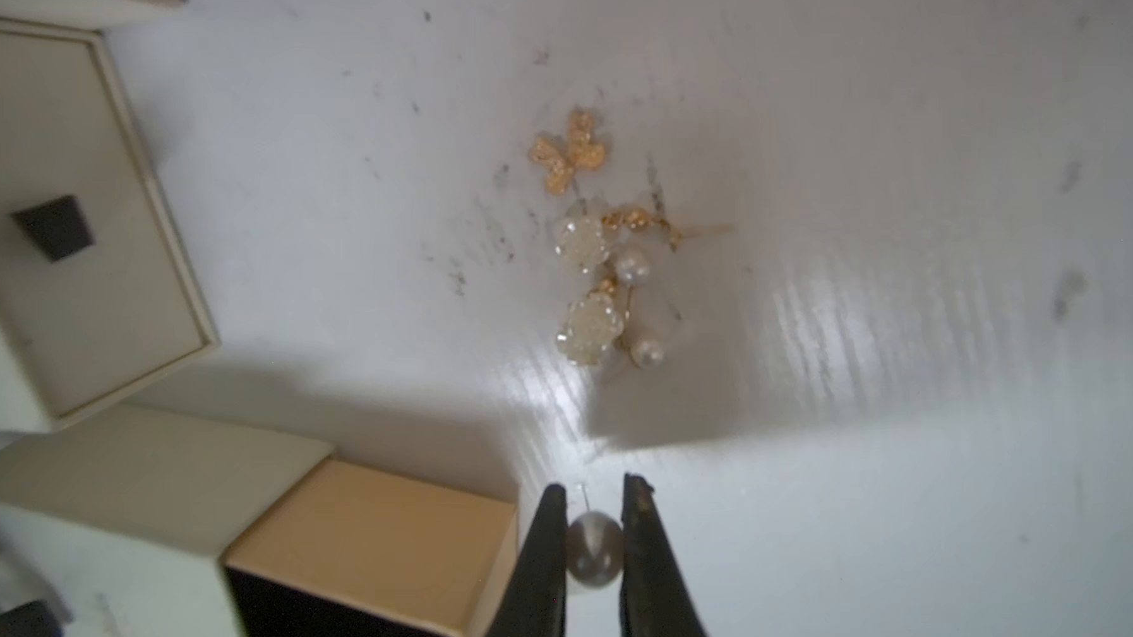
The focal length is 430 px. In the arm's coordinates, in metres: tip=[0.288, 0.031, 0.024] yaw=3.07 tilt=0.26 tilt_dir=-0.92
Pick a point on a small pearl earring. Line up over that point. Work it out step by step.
Small pearl earring: at (594, 545)
Going straight down, the gripper lands at: (583, 512)
Gap right in the picture ≈ 0.004 m
Gap up in the picture ≈ 0.001 m
Picture right, in the arm's axes = (cos(yaw), sin(yaw)) = (cos(3.07), sin(3.07)) = (-0.997, 0.072)
Picture up, in the arm's axes = (-sin(yaw), cos(yaw)) = (-0.072, -0.997)
Move = gap right · picture right + gap up · picture up = 0.004 · (-0.997, 0.072) + 0.001 · (-0.072, -0.997) = (-0.004, -0.001) m
Goal = tip + move = (0.288, 0.031) + (-0.004, -0.001) = (0.284, 0.030) m
Distance to move = √((-0.004)² + (-0.001)²) = 0.004 m
Already lined up (within 0.02 m)? 0.004 < 0.02, so yes
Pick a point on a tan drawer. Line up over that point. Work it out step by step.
Tan drawer: at (371, 526)
Going straight down, the gripper lands at: (583, 512)
Gap right in the picture ≈ -0.052 m
Gap up in the picture ≈ -0.011 m
Picture right, in the arm's axes = (cos(yaw), sin(yaw)) = (cos(3.07), sin(3.07)) = (-0.997, 0.072)
Picture up, in the arm's axes = (-sin(yaw), cos(yaw)) = (-0.072, -0.997)
Move = gap right · picture right + gap up · picture up = -0.052 · (-0.997, 0.072) + (-0.011) · (-0.072, -0.997) = (0.053, 0.007) m
Goal = tip + move = (0.288, 0.031) + (0.053, 0.007) = (0.341, 0.038) m
Distance to move = √(0.053² + 0.007²) = 0.053 m
Already lined up (within 0.02 m)? 0.053 ≥ 0.02, so no
